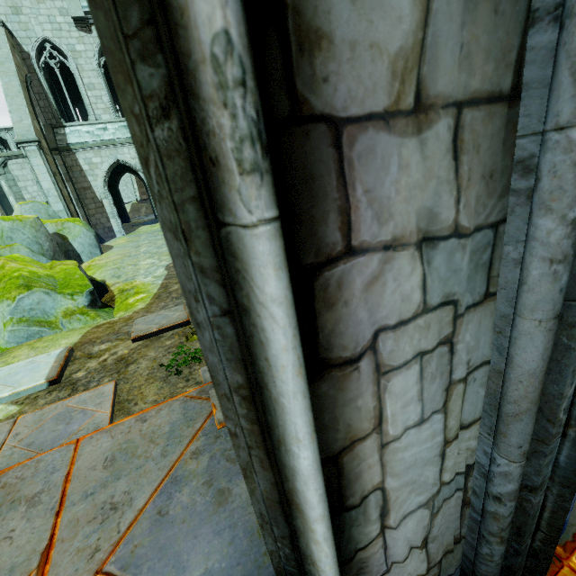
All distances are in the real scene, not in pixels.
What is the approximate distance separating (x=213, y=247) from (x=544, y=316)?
2.71 feet

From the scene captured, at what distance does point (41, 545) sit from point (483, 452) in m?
2.92

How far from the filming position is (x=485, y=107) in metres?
0.55

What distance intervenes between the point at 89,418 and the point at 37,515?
1.21m

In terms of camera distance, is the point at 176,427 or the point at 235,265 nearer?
the point at 235,265

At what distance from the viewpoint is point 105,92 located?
713 inches

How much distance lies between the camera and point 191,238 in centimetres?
46

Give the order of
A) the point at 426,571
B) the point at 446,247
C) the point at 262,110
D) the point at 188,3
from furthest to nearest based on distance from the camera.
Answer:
the point at 426,571 → the point at 446,247 → the point at 262,110 → the point at 188,3

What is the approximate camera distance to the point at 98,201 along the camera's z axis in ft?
62.6

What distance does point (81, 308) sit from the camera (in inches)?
270

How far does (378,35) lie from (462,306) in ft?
1.88

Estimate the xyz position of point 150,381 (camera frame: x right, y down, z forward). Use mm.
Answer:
(-1889, 1282, 3963)

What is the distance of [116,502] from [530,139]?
318cm

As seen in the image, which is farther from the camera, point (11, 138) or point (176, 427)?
point (11, 138)

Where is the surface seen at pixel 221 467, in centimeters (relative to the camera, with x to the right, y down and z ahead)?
(-54, 148, 237)

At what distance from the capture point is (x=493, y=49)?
0.52m

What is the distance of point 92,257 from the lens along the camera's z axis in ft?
47.1

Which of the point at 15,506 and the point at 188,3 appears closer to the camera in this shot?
the point at 188,3

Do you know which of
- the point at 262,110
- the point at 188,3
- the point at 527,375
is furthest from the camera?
the point at 527,375

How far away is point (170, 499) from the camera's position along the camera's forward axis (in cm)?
219

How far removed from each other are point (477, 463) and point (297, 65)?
1.41 metres

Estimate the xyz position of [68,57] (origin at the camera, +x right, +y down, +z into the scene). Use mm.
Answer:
(-12936, -13627, 17000)

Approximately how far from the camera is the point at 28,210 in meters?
14.1
